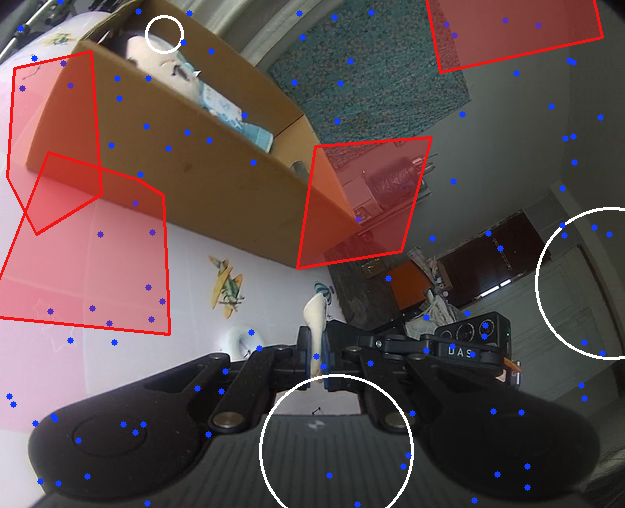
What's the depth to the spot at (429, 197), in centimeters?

About 272 cm

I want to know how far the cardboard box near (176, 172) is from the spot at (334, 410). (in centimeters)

About 31 cm

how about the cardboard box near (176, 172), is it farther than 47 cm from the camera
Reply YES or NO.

NO

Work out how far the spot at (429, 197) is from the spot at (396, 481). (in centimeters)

About 302 cm

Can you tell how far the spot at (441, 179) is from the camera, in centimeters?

About 251 cm

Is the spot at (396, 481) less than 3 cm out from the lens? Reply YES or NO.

NO

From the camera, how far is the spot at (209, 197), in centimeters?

About 25 cm

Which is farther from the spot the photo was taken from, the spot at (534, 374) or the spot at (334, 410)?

The spot at (534, 374)

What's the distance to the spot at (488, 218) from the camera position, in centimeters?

About 342 cm

